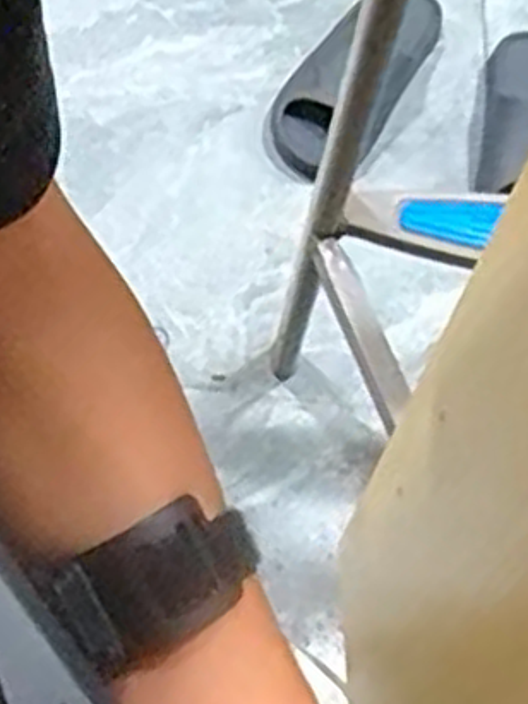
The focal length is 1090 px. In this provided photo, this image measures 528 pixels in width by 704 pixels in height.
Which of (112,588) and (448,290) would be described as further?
(448,290)

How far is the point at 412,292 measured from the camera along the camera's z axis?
3.368 ft

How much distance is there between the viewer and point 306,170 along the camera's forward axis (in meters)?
1.058

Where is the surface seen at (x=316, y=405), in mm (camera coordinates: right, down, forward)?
(44, 46, 960)

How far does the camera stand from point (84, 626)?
0.314 metres

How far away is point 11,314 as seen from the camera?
12.81 inches

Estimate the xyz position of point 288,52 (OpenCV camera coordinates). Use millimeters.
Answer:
(26, -323, 1166)

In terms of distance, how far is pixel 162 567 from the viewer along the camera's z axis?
0.318 m

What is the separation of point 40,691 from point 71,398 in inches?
3.35

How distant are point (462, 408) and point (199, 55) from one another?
2.394ft

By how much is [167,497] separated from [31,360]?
59 millimetres

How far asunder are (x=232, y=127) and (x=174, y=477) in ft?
2.620

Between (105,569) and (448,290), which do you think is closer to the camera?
(105,569)

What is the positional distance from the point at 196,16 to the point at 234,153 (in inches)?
7.84

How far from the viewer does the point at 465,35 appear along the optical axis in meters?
1.179

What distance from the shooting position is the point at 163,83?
3.676 feet

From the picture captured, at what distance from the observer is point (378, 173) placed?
1086mm

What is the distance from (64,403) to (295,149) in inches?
30.47

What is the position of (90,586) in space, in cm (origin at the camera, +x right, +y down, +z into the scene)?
(-5.1, 6.9, 31.8)

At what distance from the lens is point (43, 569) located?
318 millimetres
